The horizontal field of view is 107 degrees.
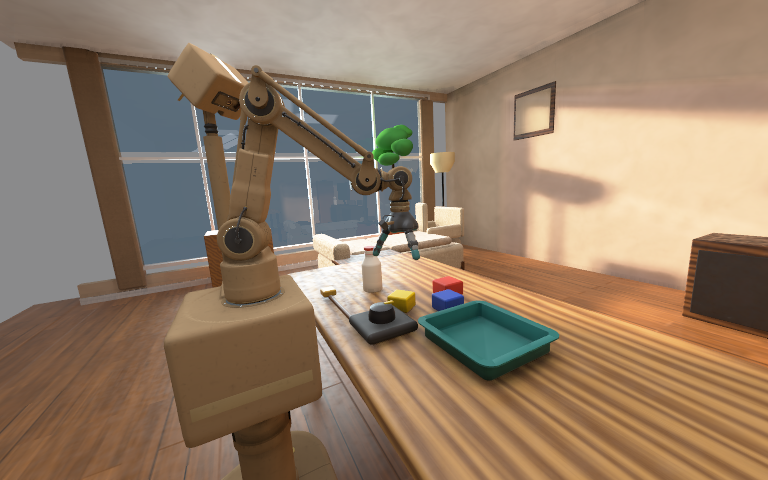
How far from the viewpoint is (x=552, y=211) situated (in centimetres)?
415.4

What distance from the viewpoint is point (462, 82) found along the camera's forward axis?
16.862ft

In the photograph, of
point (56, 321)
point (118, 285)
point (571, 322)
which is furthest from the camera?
point (118, 285)

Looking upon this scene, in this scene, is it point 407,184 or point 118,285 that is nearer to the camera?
point 407,184

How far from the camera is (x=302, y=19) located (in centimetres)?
298.9

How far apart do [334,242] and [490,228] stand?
3.140 meters

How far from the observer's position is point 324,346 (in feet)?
7.675

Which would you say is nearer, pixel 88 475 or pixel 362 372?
pixel 362 372

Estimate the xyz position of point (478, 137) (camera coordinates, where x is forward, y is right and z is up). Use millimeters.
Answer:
(5180, 1699, 1843)

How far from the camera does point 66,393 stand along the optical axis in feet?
6.358

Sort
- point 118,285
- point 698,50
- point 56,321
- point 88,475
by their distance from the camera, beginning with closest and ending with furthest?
point 88,475 → point 698,50 → point 56,321 → point 118,285

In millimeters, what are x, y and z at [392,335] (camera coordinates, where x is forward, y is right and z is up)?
(881, 26, -292)

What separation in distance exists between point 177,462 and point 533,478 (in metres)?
1.689

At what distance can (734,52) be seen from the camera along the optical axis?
2.522m

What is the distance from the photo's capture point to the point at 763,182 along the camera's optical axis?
2477mm

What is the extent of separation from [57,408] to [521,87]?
5.864m

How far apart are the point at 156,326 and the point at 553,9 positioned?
5267 millimetres

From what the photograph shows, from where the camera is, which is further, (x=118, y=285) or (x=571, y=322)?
(x=118, y=285)

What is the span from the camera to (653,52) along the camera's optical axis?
298.4 cm

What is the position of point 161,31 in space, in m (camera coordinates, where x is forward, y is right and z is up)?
(3.059, -2.363, 2.215)

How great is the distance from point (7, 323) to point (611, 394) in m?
5.331

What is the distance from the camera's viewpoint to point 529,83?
4206mm

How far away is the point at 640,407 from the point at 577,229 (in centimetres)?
394.0
